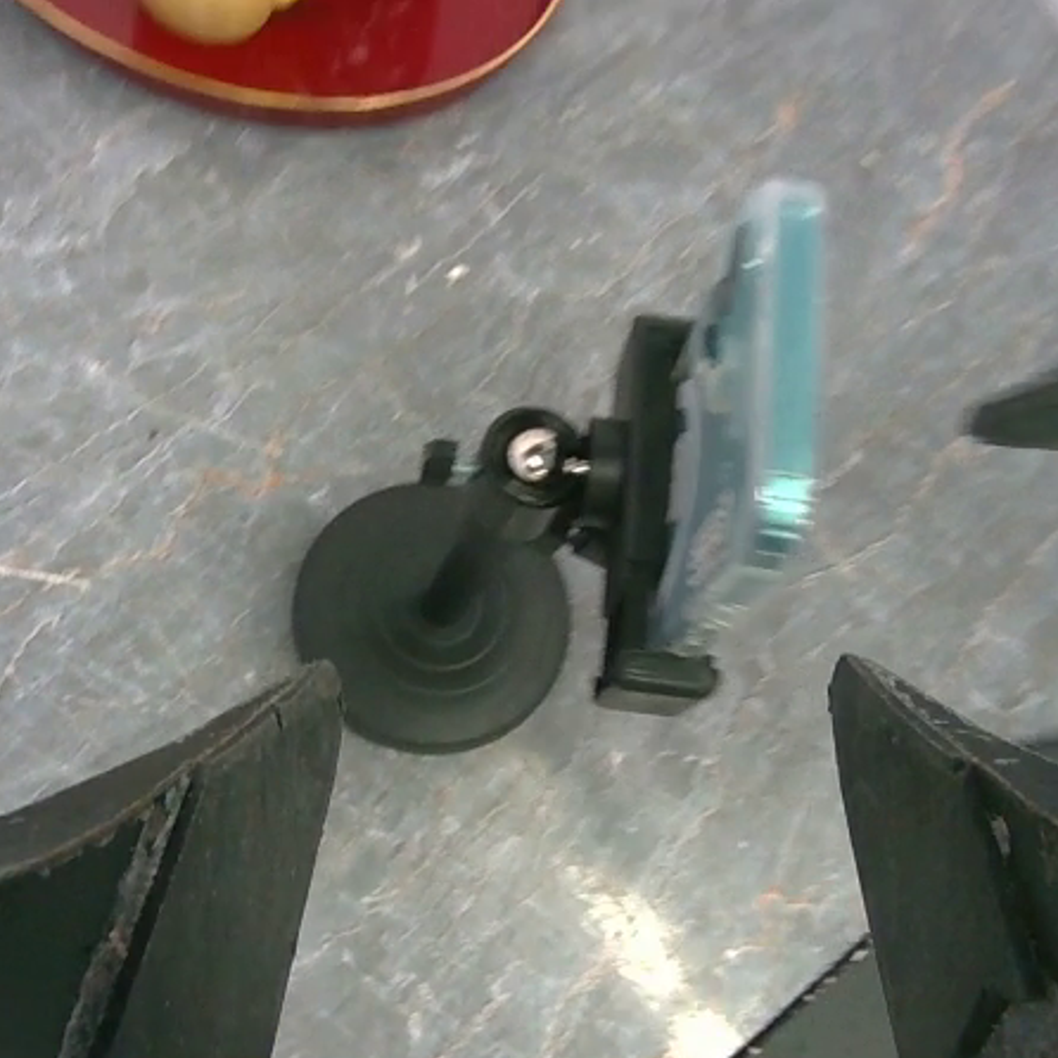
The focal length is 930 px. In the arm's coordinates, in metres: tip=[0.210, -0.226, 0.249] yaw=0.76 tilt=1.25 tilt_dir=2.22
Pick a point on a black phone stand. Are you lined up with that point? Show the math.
Black phone stand: at (432, 596)
Spot straight below the gripper: (412, 813)
Offset right in the picture ~ -0.001 m
Offset up in the picture ~ 0.078 m
Picture right, in the arm's axes = (cos(yaw), sin(yaw)) = (cos(0.76), sin(0.76)) = (0.725, 0.689)
Picture up, in the arm's axes = (-sin(yaw), cos(yaw)) = (-0.689, 0.725)
Move = offset right * picture right + offset up * picture up = -0.001 * (0.725, 0.689) + 0.078 * (-0.689, 0.725) = (-0.054, 0.056) m
Target = tip + move = (0.210, -0.226) + (-0.054, 0.056) = (0.156, -0.170) m
Distance to move = sqrt((-0.054)**2 + 0.056**2) = 0.078 m
Lined up (within 0.02 m)? 0.078 >= 0.02, so no
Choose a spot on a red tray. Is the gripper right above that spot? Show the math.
Red tray: at (342, 58)
Spot straight below the gripper: (412, 813)
Offset right in the picture ~ -0.058 m
Offset up in the picture ~ 0.351 m
Picture right, in the arm's axes = (cos(yaw), sin(yaw)) = (cos(0.76), sin(0.76)) = (0.725, 0.689)
Picture up, in the arm's axes = (-sin(yaw), cos(yaw)) = (-0.689, 0.725)
Move = offset right * picture right + offset up * picture up = -0.058 * (0.725, 0.689) + 0.351 * (-0.689, 0.725) = (-0.284, 0.215) m
Target = tip + move = (0.210, -0.226) + (-0.284, 0.215) = (-0.074, -0.011) m
Distance to move = sqrt((-0.284)**2 + 0.215**2) = 0.356 m
Lined up (within 0.02 m)? 0.356 >= 0.02, so no
